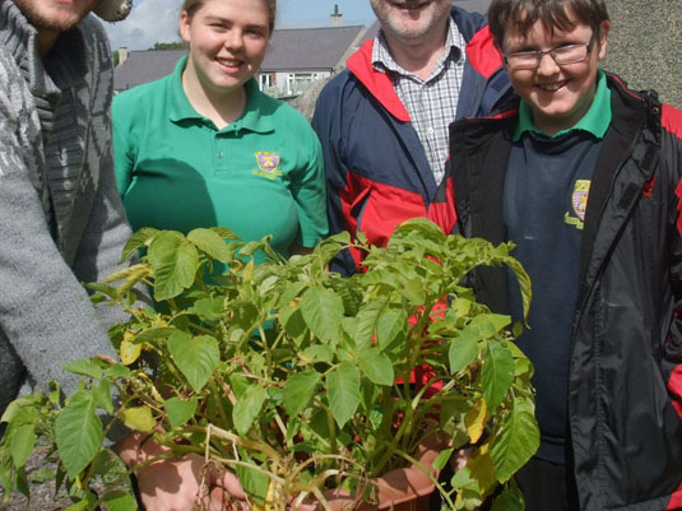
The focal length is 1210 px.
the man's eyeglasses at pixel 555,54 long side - 14 centimeters
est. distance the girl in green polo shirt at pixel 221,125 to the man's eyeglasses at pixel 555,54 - 64 centimeters
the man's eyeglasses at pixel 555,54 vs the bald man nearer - The man's eyeglasses
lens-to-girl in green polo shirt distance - 224 centimeters
